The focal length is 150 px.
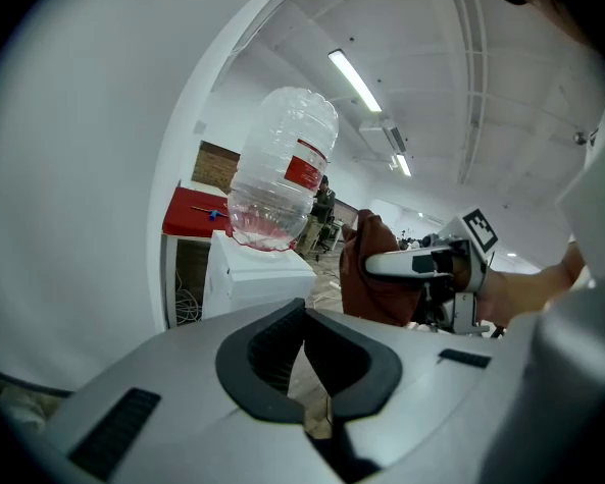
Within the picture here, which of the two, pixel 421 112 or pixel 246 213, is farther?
pixel 421 112

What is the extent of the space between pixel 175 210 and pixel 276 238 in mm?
737

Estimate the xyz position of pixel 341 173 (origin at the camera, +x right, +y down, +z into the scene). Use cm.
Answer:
(105.2, -185.0, 386.5)

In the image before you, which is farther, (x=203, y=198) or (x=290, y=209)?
(x=203, y=198)

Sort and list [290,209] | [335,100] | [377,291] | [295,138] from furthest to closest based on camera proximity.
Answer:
[335,100]
[290,209]
[295,138]
[377,291]

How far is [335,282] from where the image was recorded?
2.406 meters

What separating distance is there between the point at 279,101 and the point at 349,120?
346.8 centimetres

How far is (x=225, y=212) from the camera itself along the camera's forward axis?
1.091 meters

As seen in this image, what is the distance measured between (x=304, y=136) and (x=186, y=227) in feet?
2.131

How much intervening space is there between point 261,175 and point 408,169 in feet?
14.018

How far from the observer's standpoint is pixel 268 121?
28.8 centimetres

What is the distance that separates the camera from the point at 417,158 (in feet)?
10.304

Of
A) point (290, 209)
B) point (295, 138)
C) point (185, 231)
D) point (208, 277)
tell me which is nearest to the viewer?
point (295, 138)

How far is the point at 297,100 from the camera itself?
0.271 m

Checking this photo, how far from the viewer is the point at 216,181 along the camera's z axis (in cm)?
237.1

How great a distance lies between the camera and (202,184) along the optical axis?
210.8cm

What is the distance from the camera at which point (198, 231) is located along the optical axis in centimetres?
65.7

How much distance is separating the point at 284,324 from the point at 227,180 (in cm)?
297.4

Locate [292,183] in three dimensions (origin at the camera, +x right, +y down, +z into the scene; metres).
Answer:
(-0.023, -0.132, 0.333)

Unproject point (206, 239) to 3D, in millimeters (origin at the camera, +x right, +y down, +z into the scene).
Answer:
(-481, -7, 700)

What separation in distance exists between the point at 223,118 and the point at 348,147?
3.037m

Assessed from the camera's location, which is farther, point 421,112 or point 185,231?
point 421,112

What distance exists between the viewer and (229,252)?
1.220ft
